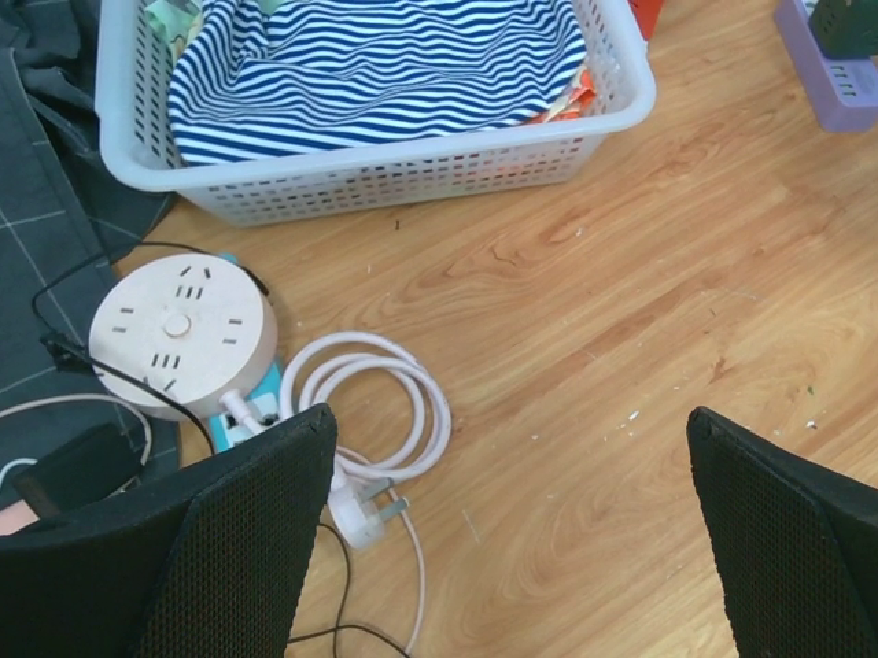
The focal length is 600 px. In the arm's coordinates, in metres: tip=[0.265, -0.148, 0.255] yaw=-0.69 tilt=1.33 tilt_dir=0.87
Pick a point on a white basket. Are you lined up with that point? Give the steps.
White basket: pixel (218, 188)
Going straight down, the gripper lands at: (491, 539)
Error right in the picture ~ -0.178 m
Error up in the picture ~ 0.193 m
Picture right, in the arm's axes = (cos(yaw), sin(yaw)) = (cos(-0.69), sin(-0.69)) = (0.771, -0.637)
Picture up, in the arm's axes = (-sin(yaw), cos(yaw)) = (0.637, 0.771)
Move = error right * picture right + error up * picture up = -0.178 * (0.771, -0.637) + 0.193 * (0.637, 0.771) = (-0.014, 0.262) m
New position = tip + move = (0.265, -0.148) + (-0.014, 0.262) = (0.251, 0.114) m
Length of the move = sqrt((-0.014)**2 + 0.262**2) = 0.262 m
Lined up (within 0.02 m)? 0.262 >= 0.02, so no
